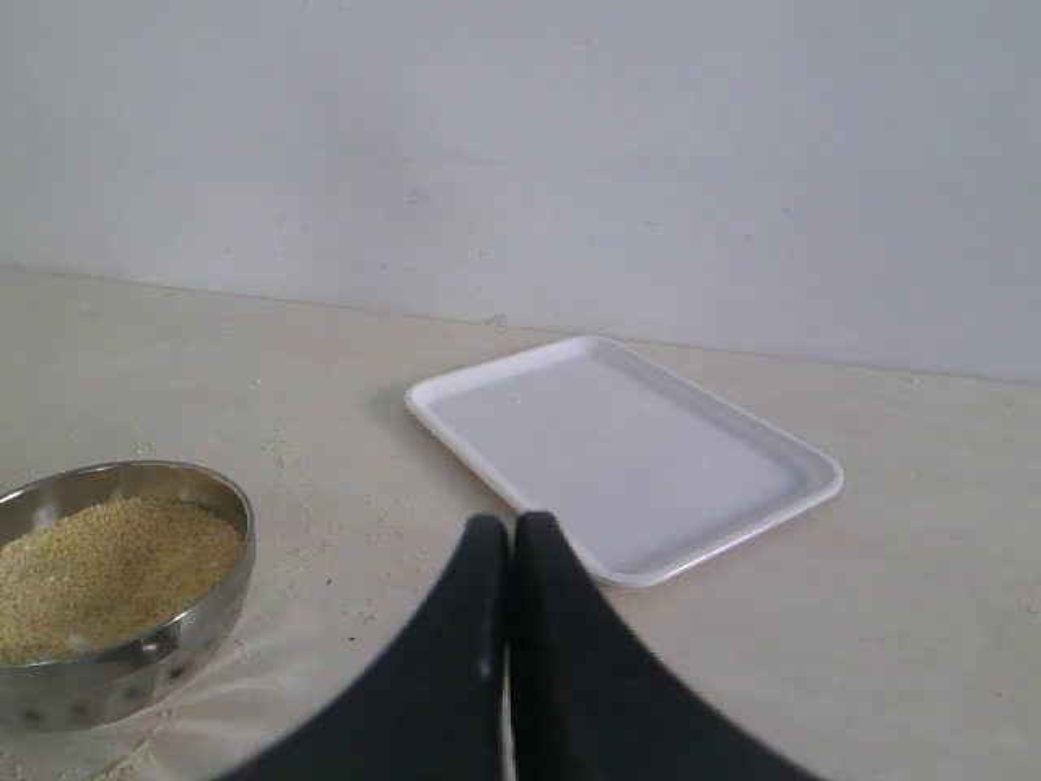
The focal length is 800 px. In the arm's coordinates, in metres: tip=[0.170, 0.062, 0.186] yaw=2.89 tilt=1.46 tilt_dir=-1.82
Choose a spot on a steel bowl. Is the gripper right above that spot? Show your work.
Steel bowl: pixel (88, 690)
Going straight down, the gripper lands: below the picture
Offset right in the picture ≈ -0.159 m
Offset up in the picture ≈ 0.119 m
Picture right, in the arm's axes = (cos(yaw), sin(yaw)) = (cos(2.89), sin(2.89)) = (-0.969, 0.249)
Picture up, in the arm's axes = (-sin(yaw), cos(yaw)) = (-0.249, -0.969)
Move = offset right × picture right + offset up × picture up = -0.159 × (-0.969, 0.249) + 0.119 × (-0.249, -0.969) = (0.124, -0.155) m
New position = tip + move = (0.170, 0.062) + (0.124, -0.155) = (0.294, -0.093) m
Length of the move = √(0.124² + (-0.155)²) = 0.198 m
Lined up (within 0.02 m)? 0.198 ≥ 0.02, so no
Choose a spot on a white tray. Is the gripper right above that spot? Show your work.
White tray: pixel (659, 475)
Going straight down, the gripper lands: below the picture
Offset right in the picture ≈ 0.088 m
Offset up in the picture ≈ 0.317 m
Picture right, in the arm's axes = (cos(yaw), sin(yaw)) = (cos(2.89), sin(2.89)) = (-0.969, 0.249)
Picture up, in the arm's axes = (-sin(yaw), cos(yaw)) = (-0.249, -0.969)
Move = offset right × picture right + offset up × picture up = 0.088 × (-0.969, 0.249) + 0.317 × (-0.249, -0.969) = (-0.164, -0.285) m
New position = tip + move = (0.170, 0.062) + (-0.164, -0.285) = (0.006, -0.223) m
Length of the move = √((-0.164)² + (-0.285)²) = 0.329 m
Lined up (within 0.02 m)? 0.329 ≥ 0.02, so no
